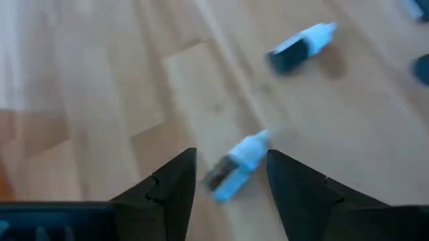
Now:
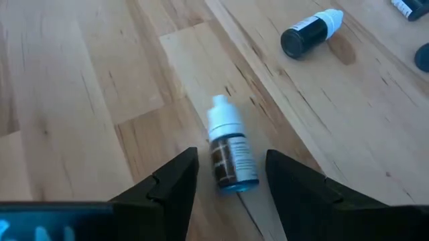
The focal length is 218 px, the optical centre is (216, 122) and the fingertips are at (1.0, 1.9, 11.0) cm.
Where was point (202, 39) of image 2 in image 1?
[199, 60]
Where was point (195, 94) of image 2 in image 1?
[191, 111]
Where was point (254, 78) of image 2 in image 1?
[242, 96]
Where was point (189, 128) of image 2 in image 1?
[185, 140]
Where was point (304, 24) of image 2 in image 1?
[286, 46]
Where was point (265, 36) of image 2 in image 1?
[259, 52]
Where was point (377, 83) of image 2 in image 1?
[363, 95]
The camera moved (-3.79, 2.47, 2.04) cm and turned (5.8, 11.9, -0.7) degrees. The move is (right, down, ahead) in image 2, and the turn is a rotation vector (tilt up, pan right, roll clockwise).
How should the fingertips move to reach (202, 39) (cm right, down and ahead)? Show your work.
Same point in image 1: (199, 60)
Lens distortion: small
Corrected for the turn = (199, 60) rotated by (-5.8, -11.9, 0.7) degrees = (154, 81)
Shift in x = 154 - 202 = -48 px
Pixels from centre = 154 - 216 = -62 px
Depth = (focal length * move right - pixels from centre * move ahead) / shift = (218 * (-3.79) - (-62) * 2.04) / (-48) = (-826.22 - (-126.48)) / (-48) = -699.74 / (-48) = 14.6 cm
Right of the camera = (x - centre x) * depth / focal length = (202 - 216) * 14.6 / 218 = -0.9 cm
Down from the camera = (y - centre y) * depth / focal length = (39 - 122) * 14.6 / 218 = -5.6 cm
Offset = (right, down, depth) - fingertips = (-0.9, -5.6, 14.6) - (1.0, 1.9, 11.0) = (-1.9, -7.5, 3.6) cm
Between the fingers? no
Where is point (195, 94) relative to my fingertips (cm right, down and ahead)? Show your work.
Same point in image 1: (191, 111)
Lens distortion: small
Corrected for the turn = (191, 111) rotated by (-5.8, -11.9, 0.7) degrees = (143, 133)
Shift in x = 143 - 195 = -52 px
Pixels from centre = 143 - 216 = -73 px
Depth = (focal length * move right - pixels from centre * move ahead) / shift = (218 * (-3.79) - (-73) * 2.04) / (-52) = (-826.22 - (-148.92)) / (-52) = -677.3 / (-52) = 13.0 cm
Right of the camera = (x - centre x) * depth / focal length = (195 - 216) * 13.0 / 218 = -1.3 cm
Down from the camera = (y - centre y) * depth / focal length = (94 - 122) * 13.0 / 218 = -1.7 cm
Offset = (right, down, depth) - fingertips = (-1.3, -1.7, 13.0) - (1.0, 1.9, 11.0) = (-2.3, -3.6, 2.0) cm
Between the fingers? no
